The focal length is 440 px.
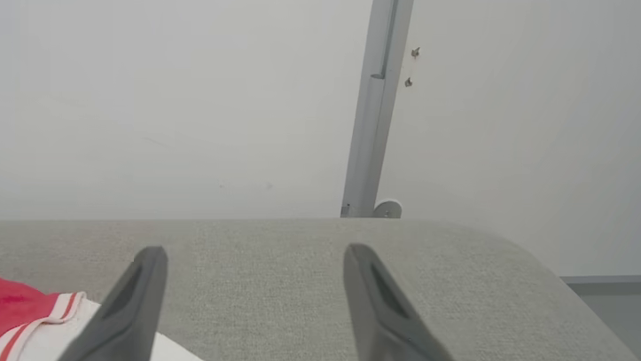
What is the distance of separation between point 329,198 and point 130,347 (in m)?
0.546

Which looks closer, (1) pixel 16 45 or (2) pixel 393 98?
(1) pixel 16 45

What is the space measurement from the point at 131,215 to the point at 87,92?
172 millimetres

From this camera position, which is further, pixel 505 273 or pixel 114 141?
pixel 114 141

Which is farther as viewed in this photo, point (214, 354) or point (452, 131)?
point (452, 131)

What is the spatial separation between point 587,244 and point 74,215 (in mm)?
834

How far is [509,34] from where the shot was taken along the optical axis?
0.596 metres

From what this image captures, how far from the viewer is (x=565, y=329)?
0.356 m

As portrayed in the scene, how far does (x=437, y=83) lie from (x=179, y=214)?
1.262 feet

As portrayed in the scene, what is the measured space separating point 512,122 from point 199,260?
0.505 m

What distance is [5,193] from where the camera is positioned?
495mm

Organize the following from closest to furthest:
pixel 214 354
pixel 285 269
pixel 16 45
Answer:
pixel 214 354 → pixel 285 269 → pixel 16 45

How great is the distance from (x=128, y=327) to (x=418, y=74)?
56.5cm

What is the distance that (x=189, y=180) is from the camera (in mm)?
554

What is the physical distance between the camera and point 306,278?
1.132ft

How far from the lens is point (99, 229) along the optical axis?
37.1 cm

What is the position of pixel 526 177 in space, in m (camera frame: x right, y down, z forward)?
(0.307, -0.004, 0.721)

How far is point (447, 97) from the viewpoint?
2.038 ft

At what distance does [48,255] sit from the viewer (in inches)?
12.70

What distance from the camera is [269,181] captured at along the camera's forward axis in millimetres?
585

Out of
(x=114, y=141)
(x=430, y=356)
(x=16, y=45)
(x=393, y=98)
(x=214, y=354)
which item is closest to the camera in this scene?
(x=430, y=356)

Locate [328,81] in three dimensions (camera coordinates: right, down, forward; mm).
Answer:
(8, -120, 537)

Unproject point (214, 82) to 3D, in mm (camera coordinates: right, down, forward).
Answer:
(-124, -115, 503)
